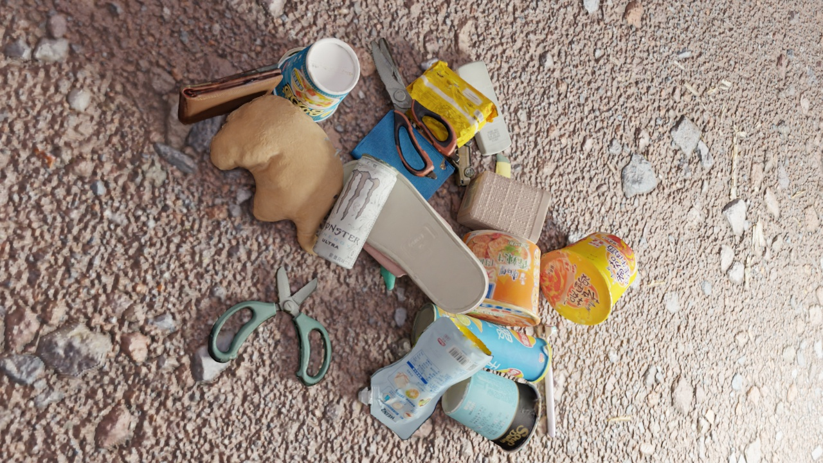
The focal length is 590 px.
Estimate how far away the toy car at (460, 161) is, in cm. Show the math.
Edges: (459, 147), (465, 186)
Real span ≈ 6.2 cm
Apparent span = √((465 - 459)² + (186 - 147)²) = 39 px
Depth = focal length × real span / apparent span = 590 × 6.2 / 39 = 93.8 cm
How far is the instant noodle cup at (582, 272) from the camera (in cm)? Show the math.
Edges: (539, 275), (637, 274)
Real span ≈ 16.2 cm
Apparent span = √((637 - 539)² + (275 - 274)²) = 98 px
Depth = focal length × real span / apparent span = 590 × 16.2 / 98 = 97.5 cm
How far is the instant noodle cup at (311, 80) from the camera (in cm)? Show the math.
Edges: (347, 43), (303, 111)
Real span ≈ 10.5 cm
Apparent span = √((347 - 303)² + (111 - 43)²) = 81 px
Depth = focal length × real span / apparent span = 590 × 10.5 / 81 = 76.5 cm
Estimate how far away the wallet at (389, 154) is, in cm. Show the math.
Edges: (370, 130), (437, 190)
Real span ≈ 13.3 cm
Apparent span = √((437 - 370)² + (190 - 130)²) = 90 px
Depth = focal length × real span / apparent span = 590 × 13.3 / 90 = 87.2 cm
